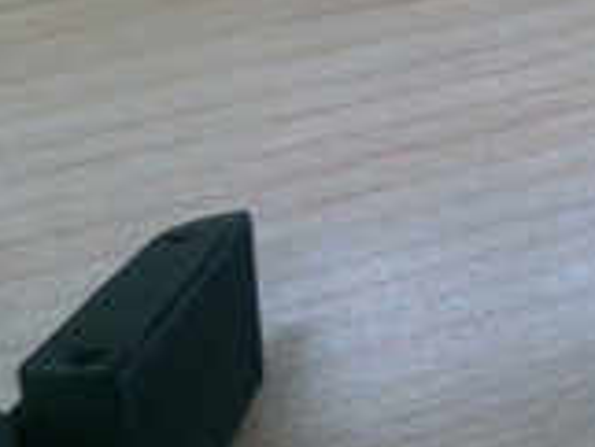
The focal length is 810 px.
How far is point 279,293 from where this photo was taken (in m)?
0.116

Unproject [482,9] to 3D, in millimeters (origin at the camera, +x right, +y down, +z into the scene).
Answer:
(32, -37, 134)

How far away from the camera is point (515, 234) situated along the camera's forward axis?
11.4 centimetres

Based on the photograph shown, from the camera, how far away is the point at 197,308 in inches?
3.07

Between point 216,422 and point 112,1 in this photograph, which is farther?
point 112,1

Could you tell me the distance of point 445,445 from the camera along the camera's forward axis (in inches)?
4.01

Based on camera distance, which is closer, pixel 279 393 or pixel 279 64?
pixel 279 393

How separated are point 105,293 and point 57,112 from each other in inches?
2.62

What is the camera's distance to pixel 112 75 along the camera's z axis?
0.139m

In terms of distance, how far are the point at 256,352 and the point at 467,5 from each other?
71 mm

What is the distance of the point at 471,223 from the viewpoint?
0.116 metres

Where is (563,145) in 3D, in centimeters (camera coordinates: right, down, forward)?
(4.1, -1.2, 11.9)

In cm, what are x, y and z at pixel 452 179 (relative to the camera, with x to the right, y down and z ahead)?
(2.4, -0.7, 12.0)

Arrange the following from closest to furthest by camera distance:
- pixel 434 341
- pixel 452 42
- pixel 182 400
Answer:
pixel 182 400
pixel 434 341
pixel 452 42

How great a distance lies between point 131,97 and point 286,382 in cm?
5.5

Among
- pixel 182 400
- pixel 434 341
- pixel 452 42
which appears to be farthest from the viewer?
pixel 452 42

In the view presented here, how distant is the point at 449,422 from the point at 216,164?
5.3 cm

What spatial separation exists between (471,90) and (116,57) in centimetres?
5.9

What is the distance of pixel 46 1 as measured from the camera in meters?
0.149

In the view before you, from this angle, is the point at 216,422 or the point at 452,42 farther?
the point at 452,42

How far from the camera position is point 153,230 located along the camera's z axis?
124 mm

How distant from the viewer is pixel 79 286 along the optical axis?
4.79 inches
